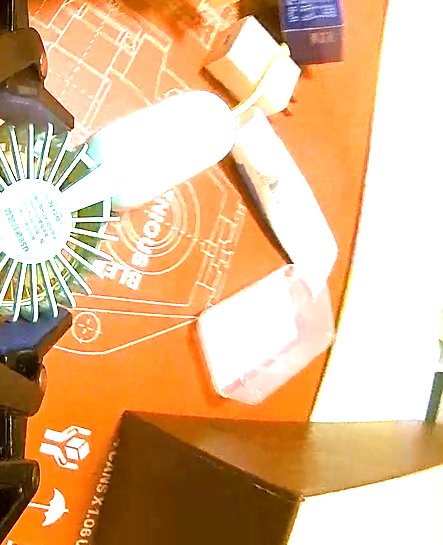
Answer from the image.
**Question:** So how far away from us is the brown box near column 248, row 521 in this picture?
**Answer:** 14.2 cm.

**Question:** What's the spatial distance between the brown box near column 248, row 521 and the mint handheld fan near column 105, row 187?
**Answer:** Close to 12.4 cm.

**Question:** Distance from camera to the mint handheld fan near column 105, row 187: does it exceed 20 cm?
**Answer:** No.

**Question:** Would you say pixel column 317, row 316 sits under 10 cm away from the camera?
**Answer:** No.

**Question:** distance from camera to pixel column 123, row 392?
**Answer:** Depth: 22.2 cm.

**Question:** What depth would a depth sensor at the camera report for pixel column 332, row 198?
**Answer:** Maybe 33.2 cm.

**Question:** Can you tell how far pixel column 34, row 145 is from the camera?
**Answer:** Maybe 11.4 cm.

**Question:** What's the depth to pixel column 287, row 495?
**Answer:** Approximately 13.4 cm.

